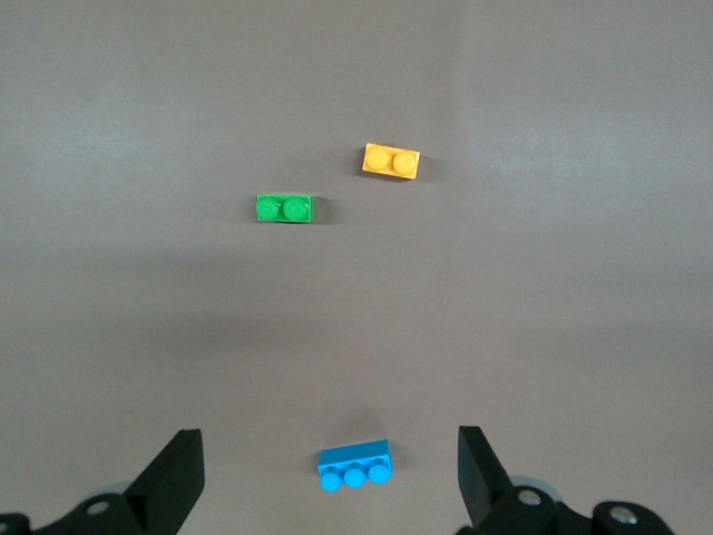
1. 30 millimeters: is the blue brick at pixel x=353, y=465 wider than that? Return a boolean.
True
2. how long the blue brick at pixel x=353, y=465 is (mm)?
The longest visible dimension of the blue brick at pixel x=353, y=465 is 97 millimeters.
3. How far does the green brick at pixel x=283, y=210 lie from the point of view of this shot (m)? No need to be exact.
The range from the camera to the green brick at pixel x=283, y=210 is 0.49 meters.
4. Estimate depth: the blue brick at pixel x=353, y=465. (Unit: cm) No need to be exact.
The depth of the blue brick at pixel x=353, y=465 is 56 centimeters.
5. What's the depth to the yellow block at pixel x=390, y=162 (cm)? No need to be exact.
The yellow block at pixel x=390, y=162 has a depth from the camera of 50 centimeters.
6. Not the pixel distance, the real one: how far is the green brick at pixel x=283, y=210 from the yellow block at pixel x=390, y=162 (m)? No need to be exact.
Taking depth into account, the green brick at pixel x=283, y=210 and the yellow block at pixel x=390, y=162 are 0.13 meters apart.
